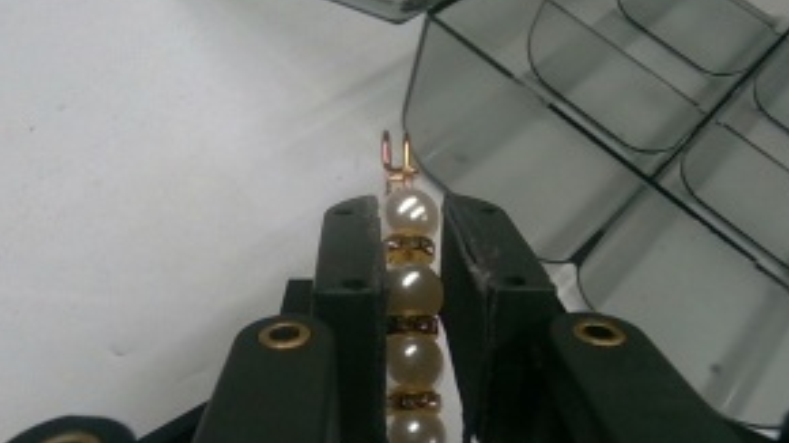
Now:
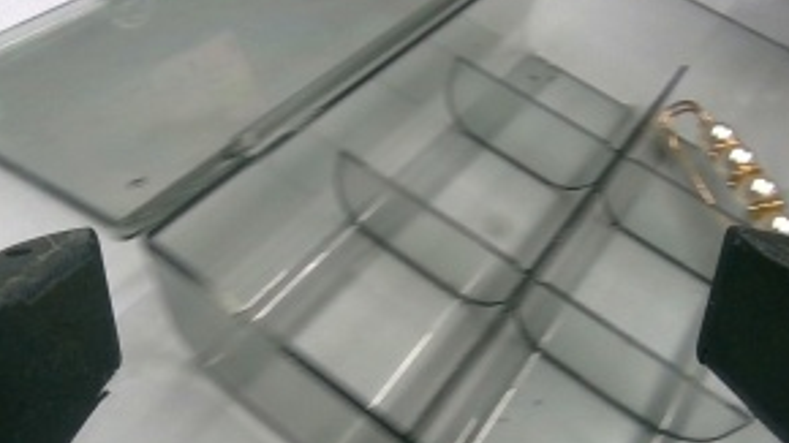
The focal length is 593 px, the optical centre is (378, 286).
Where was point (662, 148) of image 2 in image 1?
out of view
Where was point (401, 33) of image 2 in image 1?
out of view
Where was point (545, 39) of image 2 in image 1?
out of view
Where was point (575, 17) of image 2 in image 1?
out of view
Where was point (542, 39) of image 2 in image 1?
out of view
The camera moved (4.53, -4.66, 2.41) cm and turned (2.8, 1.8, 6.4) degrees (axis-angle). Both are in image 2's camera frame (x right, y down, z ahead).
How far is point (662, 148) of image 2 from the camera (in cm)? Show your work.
In image 1: out of view, so can't triangulate
Estimated depth ≈ 21.8 cm
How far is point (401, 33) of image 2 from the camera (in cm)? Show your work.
In image 1: out of view, so can't triangulate
Estimated depth ≈ 16.0 cm
